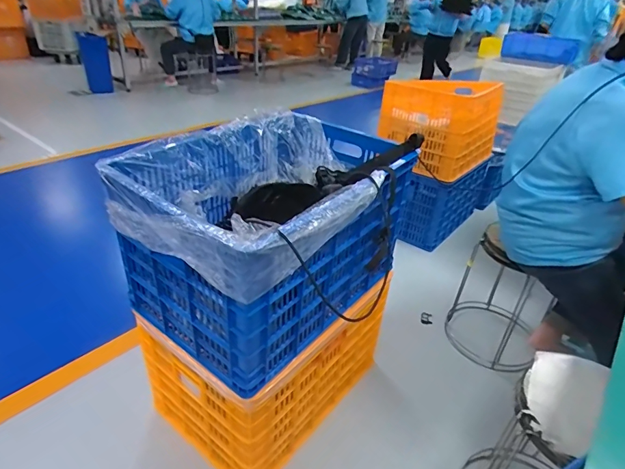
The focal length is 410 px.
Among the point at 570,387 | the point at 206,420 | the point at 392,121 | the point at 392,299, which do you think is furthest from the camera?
the point at 392,299

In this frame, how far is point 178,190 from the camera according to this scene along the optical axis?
3.370ft

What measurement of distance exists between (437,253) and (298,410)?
72.91 inches

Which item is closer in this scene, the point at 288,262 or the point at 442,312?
the point at 288,262

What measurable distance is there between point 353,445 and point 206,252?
132.2 centimetres

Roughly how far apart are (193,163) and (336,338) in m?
0.596

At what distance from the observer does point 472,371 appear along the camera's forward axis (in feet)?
5.267

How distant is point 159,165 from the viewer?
957mm

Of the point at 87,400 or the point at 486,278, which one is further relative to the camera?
the point at 486,278

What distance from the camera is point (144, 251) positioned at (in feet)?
2.959

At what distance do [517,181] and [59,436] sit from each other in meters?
1.403

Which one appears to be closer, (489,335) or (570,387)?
(570,387)

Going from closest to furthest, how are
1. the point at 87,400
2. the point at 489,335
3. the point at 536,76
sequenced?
1. the point at 87,400
2. the point at 489,335
3. the point at 536,76

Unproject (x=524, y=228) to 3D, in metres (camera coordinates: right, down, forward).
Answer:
(0.613, -0.017, 1.187)

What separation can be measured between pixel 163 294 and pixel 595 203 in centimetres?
110.5

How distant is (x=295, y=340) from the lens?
0.963 metres

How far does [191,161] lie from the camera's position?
3.356 feet

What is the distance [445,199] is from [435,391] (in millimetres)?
877

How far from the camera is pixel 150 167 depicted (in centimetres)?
94.8

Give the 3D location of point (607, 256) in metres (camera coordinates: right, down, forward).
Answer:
(0.831, 0.063, 1.153)

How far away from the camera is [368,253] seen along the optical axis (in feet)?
3.596

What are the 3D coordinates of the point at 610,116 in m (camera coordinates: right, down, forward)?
(0.679, -0.269, 0.932)

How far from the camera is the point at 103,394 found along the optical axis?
1219 millimetres
